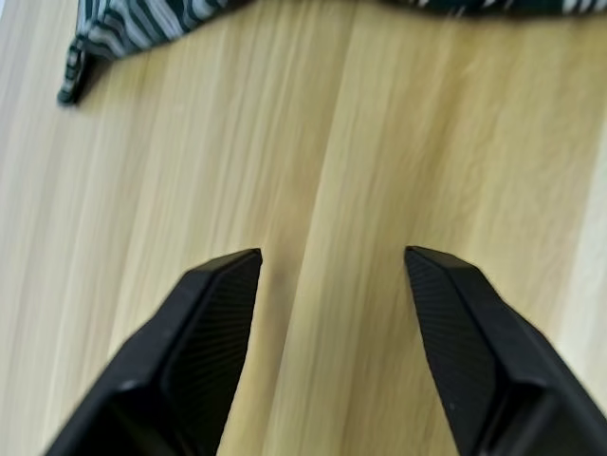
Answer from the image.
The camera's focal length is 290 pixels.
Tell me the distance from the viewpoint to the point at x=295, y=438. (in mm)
112 millimeters
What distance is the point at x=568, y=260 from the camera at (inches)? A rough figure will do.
3 inches
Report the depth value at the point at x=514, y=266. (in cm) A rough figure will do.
9 centimeters
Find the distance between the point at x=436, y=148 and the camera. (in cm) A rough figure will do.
11 centimeters
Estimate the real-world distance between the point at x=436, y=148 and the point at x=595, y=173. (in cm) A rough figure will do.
5 centimeters
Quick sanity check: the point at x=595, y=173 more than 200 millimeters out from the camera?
nope
